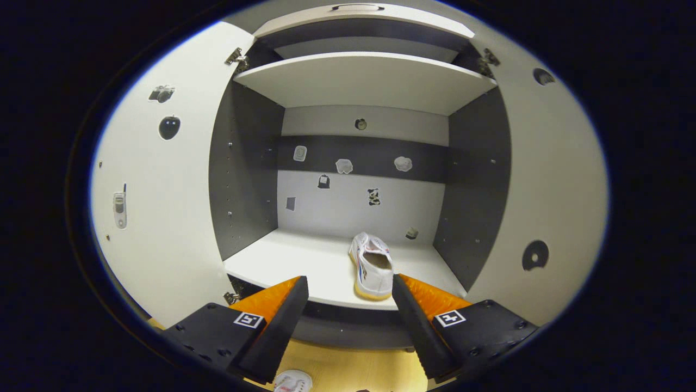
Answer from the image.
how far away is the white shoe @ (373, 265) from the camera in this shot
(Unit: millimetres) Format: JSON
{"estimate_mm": 249}
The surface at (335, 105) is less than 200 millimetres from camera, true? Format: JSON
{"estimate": false}
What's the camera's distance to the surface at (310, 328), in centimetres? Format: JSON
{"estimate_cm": 31.1}
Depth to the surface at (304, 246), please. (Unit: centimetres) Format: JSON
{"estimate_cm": 41.6}
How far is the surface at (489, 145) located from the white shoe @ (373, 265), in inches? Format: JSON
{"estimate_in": 12.4}
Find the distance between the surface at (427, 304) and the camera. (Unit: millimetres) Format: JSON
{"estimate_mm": 82}
